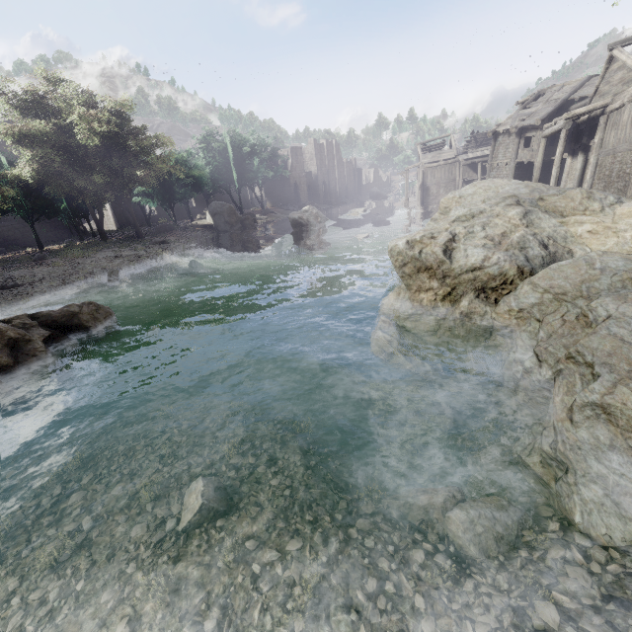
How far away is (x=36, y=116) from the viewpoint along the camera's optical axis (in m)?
25.3

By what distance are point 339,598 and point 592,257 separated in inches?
330

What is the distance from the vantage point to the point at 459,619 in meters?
3.39

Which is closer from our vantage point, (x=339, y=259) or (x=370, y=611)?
(x=370, y=611)

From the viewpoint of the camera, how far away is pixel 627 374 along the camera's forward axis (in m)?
4.59

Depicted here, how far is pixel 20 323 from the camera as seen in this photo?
869cm

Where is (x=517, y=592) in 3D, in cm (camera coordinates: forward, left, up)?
(351, -224, -307)

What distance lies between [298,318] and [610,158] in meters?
21.4

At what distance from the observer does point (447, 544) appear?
4.45m

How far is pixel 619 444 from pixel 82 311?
13146 mm

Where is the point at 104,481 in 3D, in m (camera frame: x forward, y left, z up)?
(5.80, 3.89, -3.04)

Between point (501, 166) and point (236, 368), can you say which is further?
point (501, 166)

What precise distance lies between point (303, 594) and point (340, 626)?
530 mm

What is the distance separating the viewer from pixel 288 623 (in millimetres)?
3533

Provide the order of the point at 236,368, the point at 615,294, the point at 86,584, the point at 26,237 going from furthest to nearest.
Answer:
the point at 26,237 > the point at 236,368 > the point at 615,294 > the point at 86,584

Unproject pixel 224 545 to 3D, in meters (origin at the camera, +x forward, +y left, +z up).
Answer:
(4.46, 1.29, -3.24)

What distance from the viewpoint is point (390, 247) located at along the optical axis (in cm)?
958

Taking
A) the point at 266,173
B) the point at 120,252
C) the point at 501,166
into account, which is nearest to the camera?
the point at 120,252

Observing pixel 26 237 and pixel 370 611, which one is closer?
pixel 370 611

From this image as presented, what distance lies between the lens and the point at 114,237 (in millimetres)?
32219

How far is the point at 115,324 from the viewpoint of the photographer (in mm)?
11391

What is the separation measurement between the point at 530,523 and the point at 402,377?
4.32m

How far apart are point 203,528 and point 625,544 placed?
5.44 meters
